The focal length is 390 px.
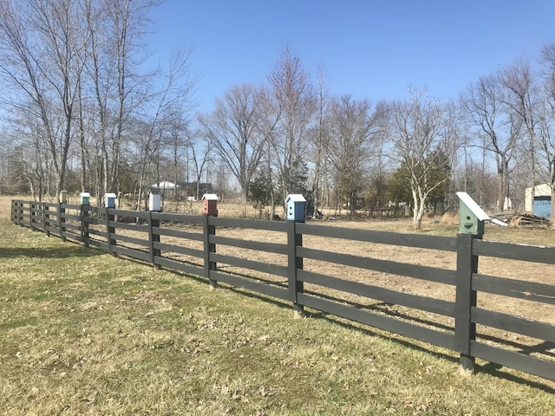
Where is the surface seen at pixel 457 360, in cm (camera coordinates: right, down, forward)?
(154, 131, 335)

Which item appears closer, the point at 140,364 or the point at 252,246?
the point at 140,364

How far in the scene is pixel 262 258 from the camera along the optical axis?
349 inches

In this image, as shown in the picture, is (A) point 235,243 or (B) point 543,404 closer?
(B) point 543,404

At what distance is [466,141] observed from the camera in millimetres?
31969

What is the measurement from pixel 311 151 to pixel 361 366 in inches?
990

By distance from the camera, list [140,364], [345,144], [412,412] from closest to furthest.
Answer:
[412,412] → [140,364] → [345,144]

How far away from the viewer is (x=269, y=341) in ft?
12.6

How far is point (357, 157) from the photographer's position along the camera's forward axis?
1355 inches

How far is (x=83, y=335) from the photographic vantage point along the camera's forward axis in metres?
3.98

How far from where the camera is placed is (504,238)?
1466 centimetres

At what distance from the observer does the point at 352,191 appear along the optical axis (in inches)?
1249

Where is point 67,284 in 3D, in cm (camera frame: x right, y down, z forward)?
(-330, 121, 612)

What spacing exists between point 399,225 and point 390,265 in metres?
19.6

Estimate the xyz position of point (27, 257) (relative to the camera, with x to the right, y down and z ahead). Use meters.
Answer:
(-5.38, 1.07, 8.38)

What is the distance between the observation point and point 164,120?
62.8ft

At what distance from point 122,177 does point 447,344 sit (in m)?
23.9

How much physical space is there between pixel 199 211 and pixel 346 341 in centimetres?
2211

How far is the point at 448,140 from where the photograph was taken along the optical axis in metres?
19.4

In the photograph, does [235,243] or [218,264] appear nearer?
[235,243]

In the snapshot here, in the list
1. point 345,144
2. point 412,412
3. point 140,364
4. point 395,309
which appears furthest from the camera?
point 345,144

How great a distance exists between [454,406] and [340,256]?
5.59 ft

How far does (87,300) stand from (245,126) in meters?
52.8
